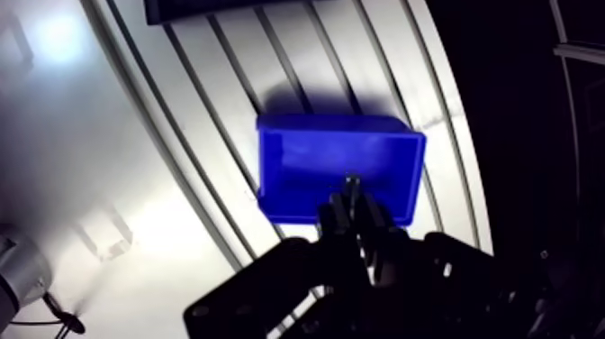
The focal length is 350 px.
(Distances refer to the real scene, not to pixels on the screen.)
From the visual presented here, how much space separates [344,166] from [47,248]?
48.8cm

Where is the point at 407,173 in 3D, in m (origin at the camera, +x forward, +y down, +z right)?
(0.348, 0.001, 0.124)

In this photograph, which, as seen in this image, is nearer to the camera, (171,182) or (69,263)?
(171,182)

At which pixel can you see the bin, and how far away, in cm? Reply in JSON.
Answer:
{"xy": [297, 162], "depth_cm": 40.6}

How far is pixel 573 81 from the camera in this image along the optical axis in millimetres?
1174

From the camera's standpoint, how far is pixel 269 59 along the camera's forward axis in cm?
36.2

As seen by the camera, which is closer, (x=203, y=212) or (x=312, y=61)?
(x=312, y=61)

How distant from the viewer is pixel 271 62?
1.193 feet

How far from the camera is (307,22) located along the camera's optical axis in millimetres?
345

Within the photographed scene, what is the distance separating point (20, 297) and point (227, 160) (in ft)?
1.419

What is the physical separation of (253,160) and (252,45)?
13.3 centimetres

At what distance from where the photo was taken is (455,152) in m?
0.401

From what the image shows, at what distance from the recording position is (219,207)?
17.20 inches

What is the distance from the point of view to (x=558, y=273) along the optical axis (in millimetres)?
884

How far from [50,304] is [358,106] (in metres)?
0.633

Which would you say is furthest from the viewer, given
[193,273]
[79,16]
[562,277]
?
[562,277]

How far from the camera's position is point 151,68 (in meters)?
0.366

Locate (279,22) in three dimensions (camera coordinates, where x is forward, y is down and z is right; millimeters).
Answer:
(346, -160, -11)
